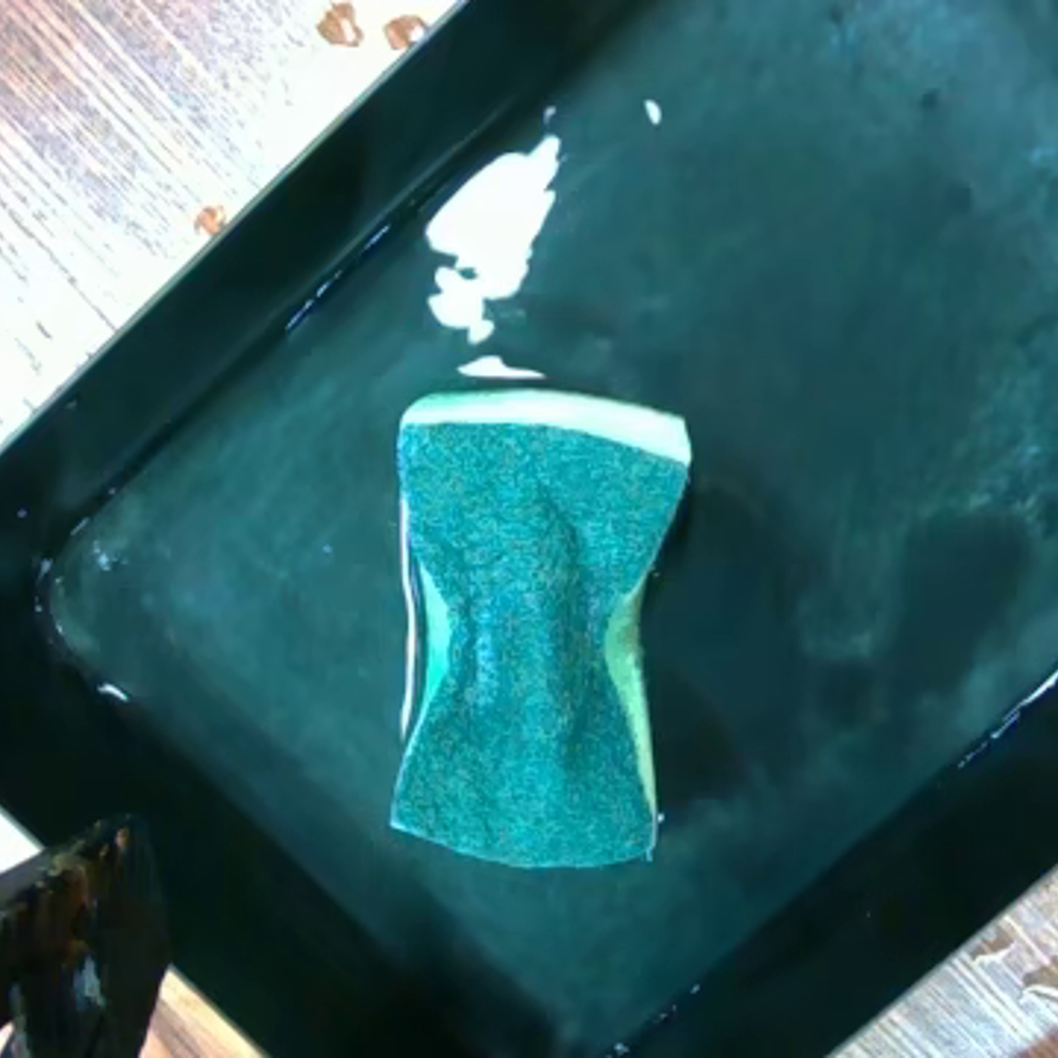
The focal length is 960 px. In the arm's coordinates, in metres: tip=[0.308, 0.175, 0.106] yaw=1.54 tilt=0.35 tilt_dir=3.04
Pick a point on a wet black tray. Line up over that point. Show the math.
Wet black tray: at (1056, 274)
Spot straight below the gripper: (628, 661)
Error right in the image ≈ 0.092 m
Error up in the image ≈ 0.077 m
Image right, in the arm's axes = (cos(yaw), sin(yaw)) = (cos(1.54), sin(1.54)) = (0.031, 1.000)
Image up, in the arm's axes = (-sin(yaw), cos(yaw)) = (-1.000, 0.031)
Move = error right × image right + error up × image up = 0.092 × (0.031, 1.000) + 0.077 × (-1.000, 0.031) = (-0.074, 0.094) m
New position = tip + move = (0.308, 0.175) + (-0.074, 0.094) = (0.234, 0.269) m
Distance to move = √((-0.074)² + 0.094²) = 0.120 m
Lined up already (within 0.02 m)? 0.120 ≥ 0.02, so no
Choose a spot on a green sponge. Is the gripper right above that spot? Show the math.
Green sponge: at (539, 468)
Spot straight below the gripper: (628, 661)
Error right in the image ≈ -0.016 m
Error up in the image ≈ 0.037 m
Image right, in the arm's axes = (cos(yaw), sin(yaw)) = (cos(1.54), sin(1.54)) = (0.031, 1.000)
Image up, in the arm's axes = (-sin(yaw), cos(yaw)) = (-1.000, 0.031)
Move = error right × image right + error up × image up = -0.016 × (0.031, 1.000) + 0.037 × (-1.000, 0.031) = (-0.037, -0.015) m
New position = tip + move = (0.308, 0.175) + (-0.037, -0.015) = (0.271, 0.160) m
Distance to move = √((-0.037)² + (-0.015)²) = 0.040 m
Lined up (within 0.02 m)? 0.040 ≥ 0.02, so no
